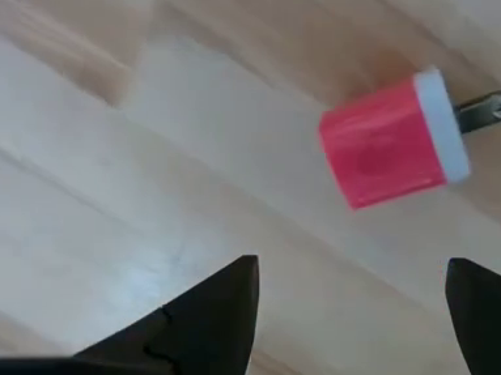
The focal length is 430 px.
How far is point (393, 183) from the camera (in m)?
0.11
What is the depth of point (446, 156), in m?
0.10
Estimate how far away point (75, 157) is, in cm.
16.2
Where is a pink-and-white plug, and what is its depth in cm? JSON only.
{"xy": [390, 135], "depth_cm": 10.4}
